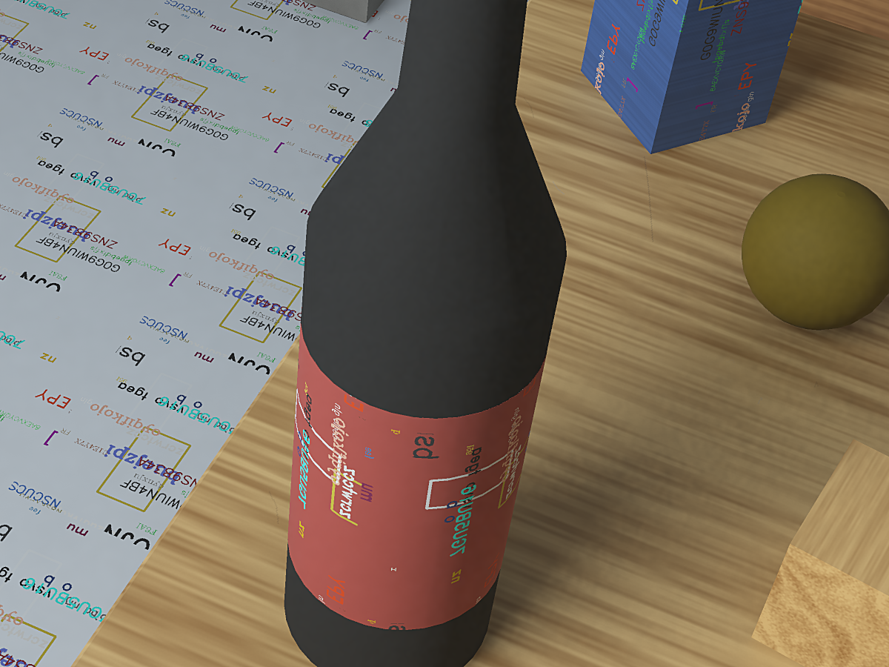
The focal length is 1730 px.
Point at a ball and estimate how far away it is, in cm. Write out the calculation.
Location: (818, 252)
Opposite edges: (815, 174), (815, 329)
Size in pixels = 329 − 174 = 155 px
True size ≈ 6.5 cm
Depth = focal length × true size / size in pixels = 1730 × 6.5 / 155 = 72.5 cm
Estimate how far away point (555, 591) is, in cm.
64.9
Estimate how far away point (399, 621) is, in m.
0.58
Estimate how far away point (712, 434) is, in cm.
71.0
